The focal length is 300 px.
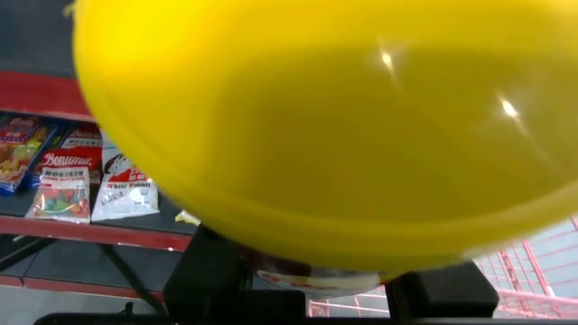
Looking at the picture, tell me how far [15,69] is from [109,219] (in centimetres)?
41.7

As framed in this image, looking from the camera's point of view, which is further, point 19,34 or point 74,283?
point 74,283

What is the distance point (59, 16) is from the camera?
0.346m

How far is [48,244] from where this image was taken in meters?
0.970

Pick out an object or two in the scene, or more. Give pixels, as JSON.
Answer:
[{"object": "held can", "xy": [315, 117]}]

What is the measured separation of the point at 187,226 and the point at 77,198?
0.241 m

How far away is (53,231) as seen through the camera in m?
0.635

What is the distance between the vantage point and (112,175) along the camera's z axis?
25.44 inches

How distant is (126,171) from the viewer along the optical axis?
0.653m

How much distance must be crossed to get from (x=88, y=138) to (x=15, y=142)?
0.149 meters

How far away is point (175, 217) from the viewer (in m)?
0.644

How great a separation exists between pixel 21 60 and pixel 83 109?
0.243 ft

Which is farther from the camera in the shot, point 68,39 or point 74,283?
point 74,283

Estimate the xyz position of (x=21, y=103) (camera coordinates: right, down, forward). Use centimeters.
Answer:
(-27.0, -6.2, 30.1)

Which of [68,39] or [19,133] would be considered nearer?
[68,39]

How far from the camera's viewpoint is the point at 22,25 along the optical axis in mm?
329

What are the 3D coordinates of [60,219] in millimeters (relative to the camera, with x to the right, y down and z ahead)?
(-473, 118, 620)

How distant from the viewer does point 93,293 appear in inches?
37.49
